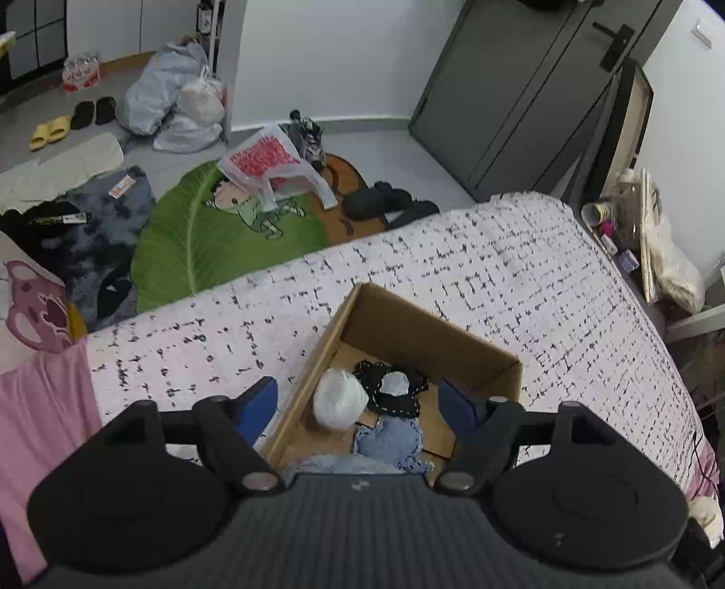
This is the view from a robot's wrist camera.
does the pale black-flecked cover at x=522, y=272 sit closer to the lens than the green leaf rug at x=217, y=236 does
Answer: yes
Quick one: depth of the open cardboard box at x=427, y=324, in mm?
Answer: 260 mm
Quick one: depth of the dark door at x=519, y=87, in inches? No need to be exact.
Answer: 39 in
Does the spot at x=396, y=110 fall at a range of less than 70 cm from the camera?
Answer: no
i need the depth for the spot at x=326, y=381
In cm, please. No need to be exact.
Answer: 25 cm
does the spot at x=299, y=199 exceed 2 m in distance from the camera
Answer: no
